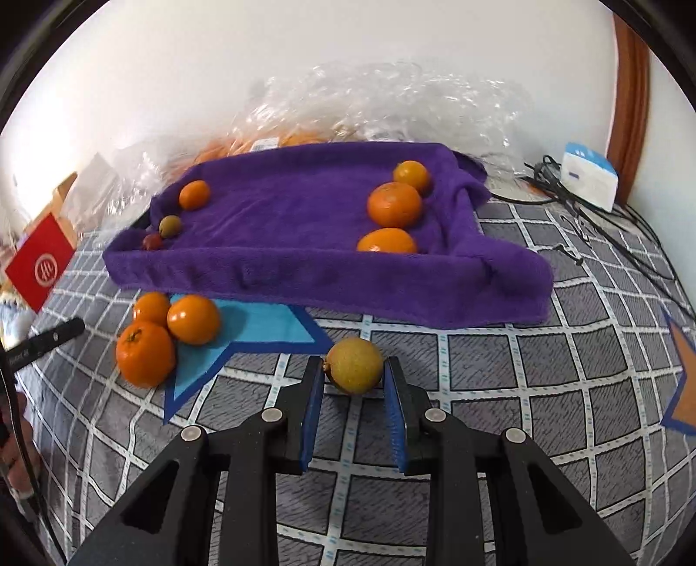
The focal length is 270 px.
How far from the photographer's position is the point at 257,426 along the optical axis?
7.0 centimetres

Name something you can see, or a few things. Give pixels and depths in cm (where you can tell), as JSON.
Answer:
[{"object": "small yellow-green fruit", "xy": [355, 365], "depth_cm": 10.9}, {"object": "orange star mat", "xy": [683, 392]}, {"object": "blue star mat", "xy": [261, 327], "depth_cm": 15.6}, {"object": "purple towel tray", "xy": [305, 270], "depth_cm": 14.5}, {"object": "white-blue box", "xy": [590, 174]}]

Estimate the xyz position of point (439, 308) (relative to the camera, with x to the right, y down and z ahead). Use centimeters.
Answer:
(4.6, 0.7, 13.9)

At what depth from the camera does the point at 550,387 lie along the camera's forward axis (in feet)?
0.35

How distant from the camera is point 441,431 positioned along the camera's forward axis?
6.9cm

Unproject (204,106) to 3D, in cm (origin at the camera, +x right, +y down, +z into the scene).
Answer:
(-29.7, -38.0, 37.2)

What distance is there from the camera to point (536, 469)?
0.05 m

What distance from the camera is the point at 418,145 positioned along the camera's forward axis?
25.7 cm

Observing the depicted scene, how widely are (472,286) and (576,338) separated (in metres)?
0.08

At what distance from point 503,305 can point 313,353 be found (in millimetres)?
109

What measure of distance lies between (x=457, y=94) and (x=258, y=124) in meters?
0.30

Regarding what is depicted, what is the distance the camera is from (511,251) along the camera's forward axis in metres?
0.13

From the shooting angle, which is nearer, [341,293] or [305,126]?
[341,293]

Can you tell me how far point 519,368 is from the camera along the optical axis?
0.393ft

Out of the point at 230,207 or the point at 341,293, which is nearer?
the point at 341,293

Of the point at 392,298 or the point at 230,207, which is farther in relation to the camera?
the point at 230,207

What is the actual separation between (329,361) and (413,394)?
41mm

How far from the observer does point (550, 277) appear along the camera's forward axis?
0.13 metres
